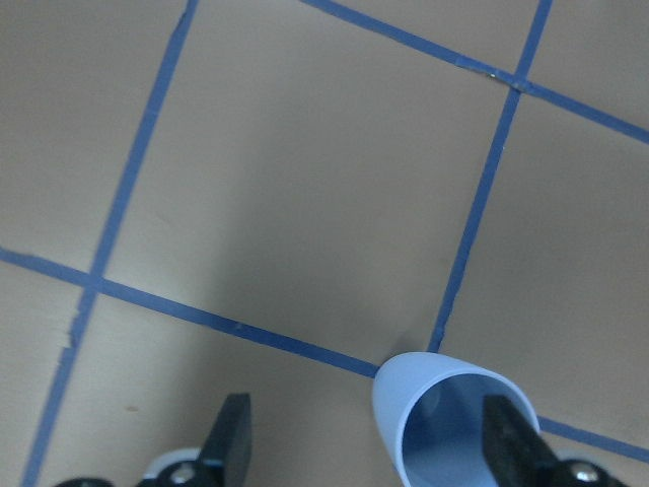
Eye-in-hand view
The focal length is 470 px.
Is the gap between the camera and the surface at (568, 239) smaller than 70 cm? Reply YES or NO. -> YES
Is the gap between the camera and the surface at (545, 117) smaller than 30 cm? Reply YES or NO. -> NO
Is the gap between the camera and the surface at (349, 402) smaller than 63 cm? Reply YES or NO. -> YES
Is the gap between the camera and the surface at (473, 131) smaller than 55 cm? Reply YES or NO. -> YES
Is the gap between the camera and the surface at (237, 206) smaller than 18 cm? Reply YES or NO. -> NO
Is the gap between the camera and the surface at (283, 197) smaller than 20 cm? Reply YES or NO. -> NO
